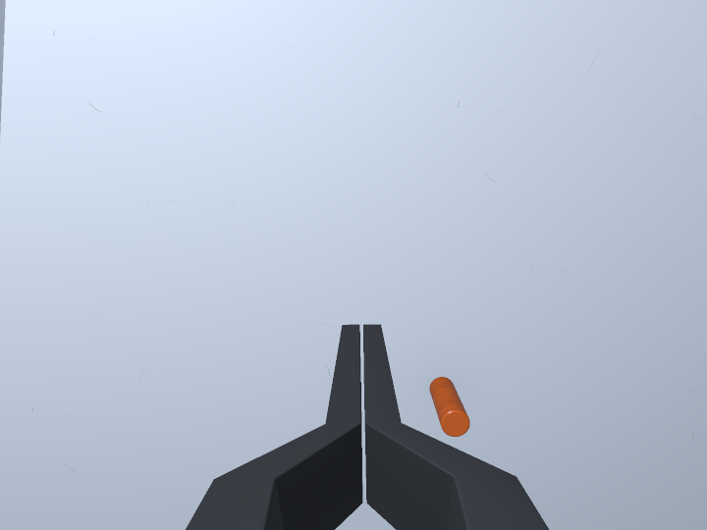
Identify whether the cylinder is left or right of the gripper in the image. right
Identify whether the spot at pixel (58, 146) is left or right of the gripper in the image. left
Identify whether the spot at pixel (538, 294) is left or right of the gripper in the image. right
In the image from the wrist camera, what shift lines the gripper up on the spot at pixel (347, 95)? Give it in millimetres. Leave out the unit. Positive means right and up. [-7, +37]
